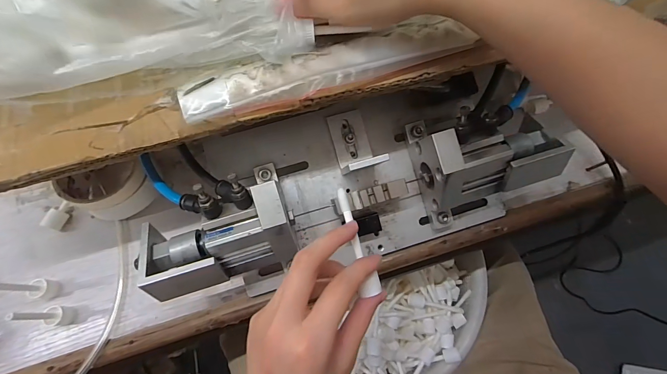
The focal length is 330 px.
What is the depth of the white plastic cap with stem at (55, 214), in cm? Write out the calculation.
Edge pixels: (67, 201), (49, 228)
Real span ≈ 3.6 cm
Apparent span = √((67 − 49)² + (228 − 201)²) = 32 px
Depth = focal length × real span / apparent span = 330 × 3.6 / 32 = 37.1 cm
